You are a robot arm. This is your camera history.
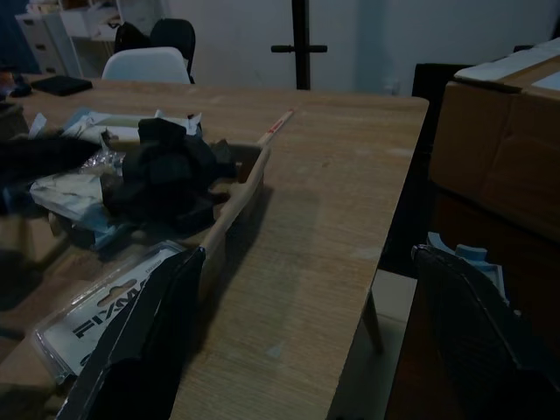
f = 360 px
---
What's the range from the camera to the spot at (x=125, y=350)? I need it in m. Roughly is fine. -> 0.07 m.
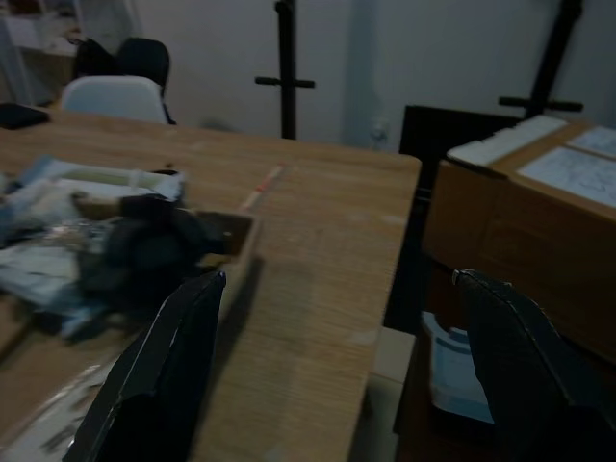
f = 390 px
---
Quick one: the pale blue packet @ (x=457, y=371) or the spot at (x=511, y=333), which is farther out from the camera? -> The pale blue packet @ (x=457, y=371).
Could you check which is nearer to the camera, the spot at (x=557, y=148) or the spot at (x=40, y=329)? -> The spot at (x=40, y=329).
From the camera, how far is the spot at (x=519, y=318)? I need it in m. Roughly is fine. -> 0.08 m.
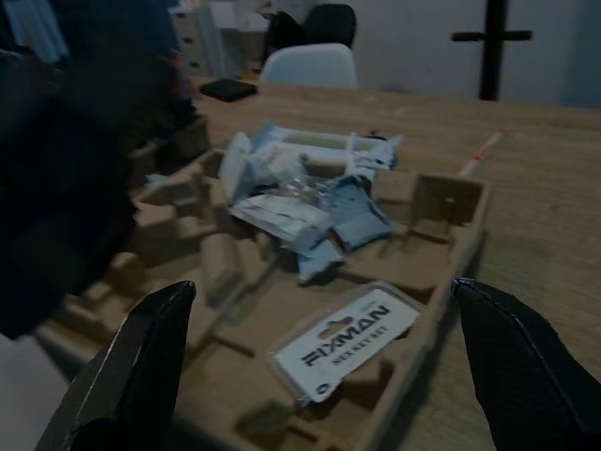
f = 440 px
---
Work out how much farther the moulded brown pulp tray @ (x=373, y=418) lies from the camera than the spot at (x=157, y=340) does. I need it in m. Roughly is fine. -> 0.13 m.
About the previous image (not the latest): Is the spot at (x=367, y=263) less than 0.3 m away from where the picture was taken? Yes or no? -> No.
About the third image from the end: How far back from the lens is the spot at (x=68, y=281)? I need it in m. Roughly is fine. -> 0.28 m.
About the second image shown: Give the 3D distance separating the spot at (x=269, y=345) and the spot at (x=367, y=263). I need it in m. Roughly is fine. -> 0.14 m.
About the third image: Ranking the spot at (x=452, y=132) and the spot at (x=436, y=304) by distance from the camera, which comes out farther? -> The spot at (x=452, y=132).
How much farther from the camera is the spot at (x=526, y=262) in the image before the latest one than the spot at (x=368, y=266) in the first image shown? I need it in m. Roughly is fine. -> 0.06 m.
